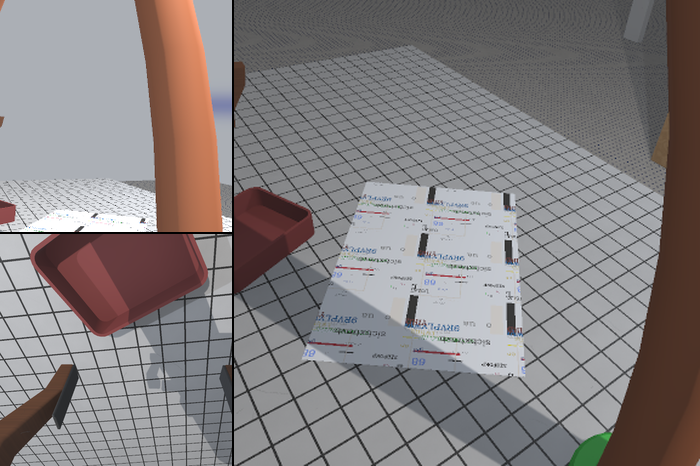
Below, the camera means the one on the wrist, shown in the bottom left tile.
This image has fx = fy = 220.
<question>Tell me how far into the scene the tray at [118, 274] sits, measured from the camera. Give it in mm. Reply in plain English.</question>
<answer>228 mm or so.</answer>
<question>Can you see whether the surface at [221, 314] or the surface at [201, 284] is farther from the camera? Reply in plain English.</question>
<answer>The surface at [221, 314], it's more distant.</answer>
<question>Does the surface at [175, 310] appear closer to the camera than the surface at [35, 247] in this picture? Answer yes or no.</question>
<answer>no</answer>
<question>For this image, determine the depth of the surface at [32, 325]. Give it in mm. Reply in plain English.</question>
<answer>Roughly 282 mm.</answer>
<question>Could you check which is nearer to the camera, the surface at [126, 409] or the surface at [144, 297]? Reply in plain English.</question>
<answer>The surface at [144, 297] is nearer.</answer>
